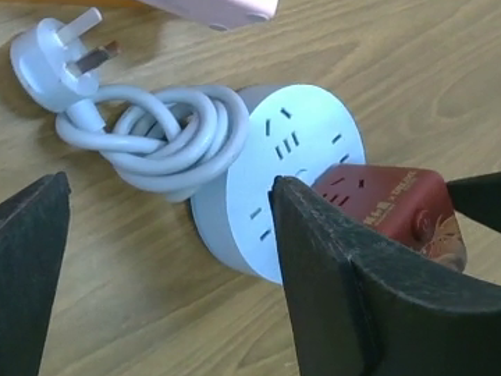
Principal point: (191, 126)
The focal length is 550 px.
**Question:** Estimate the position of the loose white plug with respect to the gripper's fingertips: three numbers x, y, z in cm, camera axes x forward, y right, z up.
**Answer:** 5.9, -4.8, 4.2

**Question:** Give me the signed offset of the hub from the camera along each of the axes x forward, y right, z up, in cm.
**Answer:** 26.6, 4.8, -1.7

